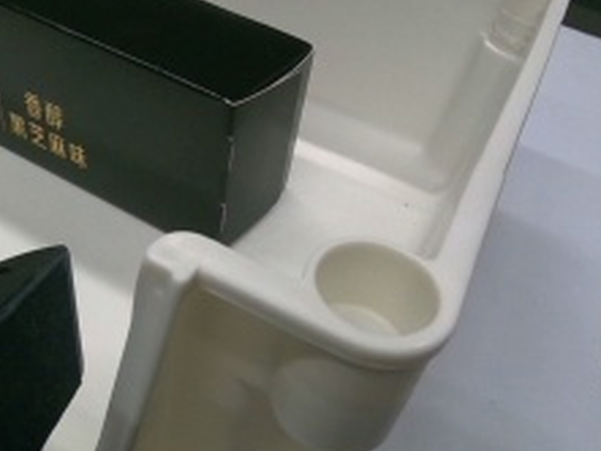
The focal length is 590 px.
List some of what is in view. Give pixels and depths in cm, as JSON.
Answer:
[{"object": "black box", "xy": [47, 74], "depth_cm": 17.0}]

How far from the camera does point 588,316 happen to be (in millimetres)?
200

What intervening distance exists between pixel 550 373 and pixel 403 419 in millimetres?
53

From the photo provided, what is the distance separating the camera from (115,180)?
0.182 meters

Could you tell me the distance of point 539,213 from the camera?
24.1 cm

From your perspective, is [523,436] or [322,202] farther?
[322,202]

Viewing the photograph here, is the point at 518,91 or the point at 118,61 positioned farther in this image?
the point at 118,61

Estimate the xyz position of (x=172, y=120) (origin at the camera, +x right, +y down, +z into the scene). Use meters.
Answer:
(-0.034, -0.028, 0.157)

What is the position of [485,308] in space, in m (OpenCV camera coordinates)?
(0.060, 0.027, 0.193)

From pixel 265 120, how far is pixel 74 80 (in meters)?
0.055

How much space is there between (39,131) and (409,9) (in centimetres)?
14.1

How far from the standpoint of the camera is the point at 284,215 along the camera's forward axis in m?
0.204

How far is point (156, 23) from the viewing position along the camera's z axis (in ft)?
0.549

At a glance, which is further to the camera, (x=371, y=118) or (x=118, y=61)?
(x=371, y=118)

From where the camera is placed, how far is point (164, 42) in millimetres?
161

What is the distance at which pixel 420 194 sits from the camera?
23.2 centimetres

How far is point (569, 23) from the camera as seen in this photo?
168.9 centimetres

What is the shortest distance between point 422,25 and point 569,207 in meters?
0.098
